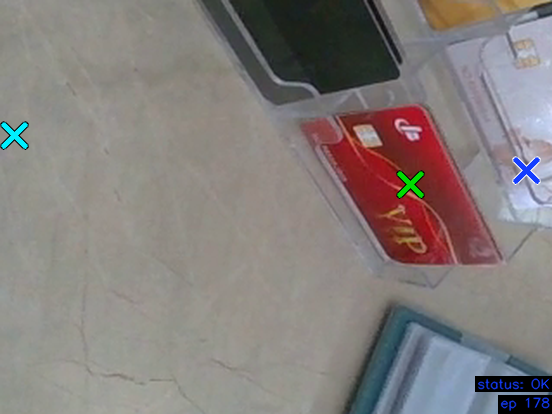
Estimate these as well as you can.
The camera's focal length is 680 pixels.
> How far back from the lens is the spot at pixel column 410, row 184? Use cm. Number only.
26.3
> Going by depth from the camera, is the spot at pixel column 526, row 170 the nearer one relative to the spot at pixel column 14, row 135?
Nope.
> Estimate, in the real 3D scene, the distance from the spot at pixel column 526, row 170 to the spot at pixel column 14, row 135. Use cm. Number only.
18.9
